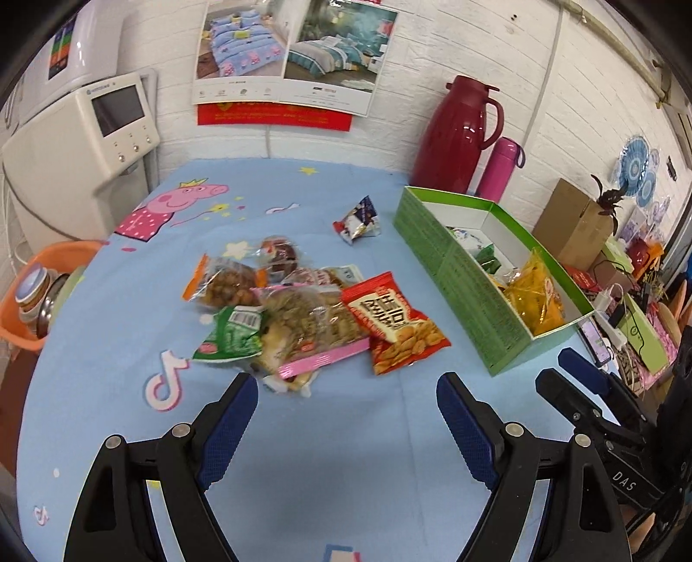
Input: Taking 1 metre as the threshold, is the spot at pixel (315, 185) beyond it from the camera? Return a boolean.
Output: false
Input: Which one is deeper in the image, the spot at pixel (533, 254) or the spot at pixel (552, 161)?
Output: the spot at pixel (552, 161)
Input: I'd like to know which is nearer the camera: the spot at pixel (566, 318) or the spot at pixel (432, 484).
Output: the spot at pixel (432, 484)
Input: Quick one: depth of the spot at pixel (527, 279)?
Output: approx. 0.238 metres
